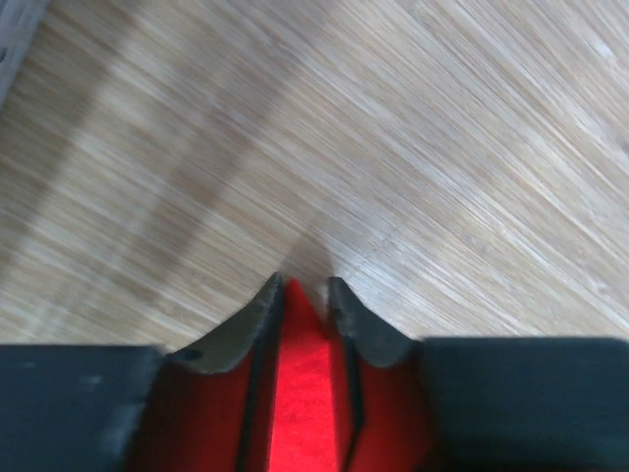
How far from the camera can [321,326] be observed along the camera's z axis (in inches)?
6.20

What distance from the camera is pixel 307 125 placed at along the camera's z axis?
13.6 cm

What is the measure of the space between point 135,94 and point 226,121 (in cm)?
3.0

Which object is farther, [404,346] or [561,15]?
[561,15]

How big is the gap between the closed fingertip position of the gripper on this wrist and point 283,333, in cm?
2.2

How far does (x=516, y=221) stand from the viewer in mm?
159

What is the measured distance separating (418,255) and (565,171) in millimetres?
69

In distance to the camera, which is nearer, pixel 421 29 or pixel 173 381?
pixel 173 381

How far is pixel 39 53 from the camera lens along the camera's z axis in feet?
0.389

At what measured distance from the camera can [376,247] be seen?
0.503 ft

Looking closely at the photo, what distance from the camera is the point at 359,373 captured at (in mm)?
73

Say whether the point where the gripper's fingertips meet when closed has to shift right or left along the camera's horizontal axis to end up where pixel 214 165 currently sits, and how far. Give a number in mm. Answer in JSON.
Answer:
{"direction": "left", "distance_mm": 32}

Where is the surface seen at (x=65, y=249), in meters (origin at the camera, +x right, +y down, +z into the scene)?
(-0.089, 0.004, 0.136)

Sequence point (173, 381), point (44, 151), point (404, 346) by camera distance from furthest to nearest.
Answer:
point (44, 151) → point (404, 346) → point (173, 381)

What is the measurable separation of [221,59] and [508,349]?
125 millimetres

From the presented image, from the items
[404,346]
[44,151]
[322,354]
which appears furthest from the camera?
[322,354]

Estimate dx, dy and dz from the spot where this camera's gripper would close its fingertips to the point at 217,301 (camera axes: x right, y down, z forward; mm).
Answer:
(-35, 6, 1)

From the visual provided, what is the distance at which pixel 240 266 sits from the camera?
0.148 meters

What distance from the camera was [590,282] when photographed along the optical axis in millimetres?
174

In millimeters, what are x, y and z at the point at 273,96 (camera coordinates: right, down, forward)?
(-14, -49, 132)

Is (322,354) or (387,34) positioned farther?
(322,354)

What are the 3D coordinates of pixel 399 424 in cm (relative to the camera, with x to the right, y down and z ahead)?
(1.1, 2.5, 5.2)

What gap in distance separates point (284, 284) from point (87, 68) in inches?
3.87

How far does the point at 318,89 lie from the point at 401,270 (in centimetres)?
7.7

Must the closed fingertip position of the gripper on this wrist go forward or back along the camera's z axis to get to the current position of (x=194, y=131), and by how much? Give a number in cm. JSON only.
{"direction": "back", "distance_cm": 1.8}

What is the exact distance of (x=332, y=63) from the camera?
0.433 ft

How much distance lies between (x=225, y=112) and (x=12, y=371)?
0.371 feet
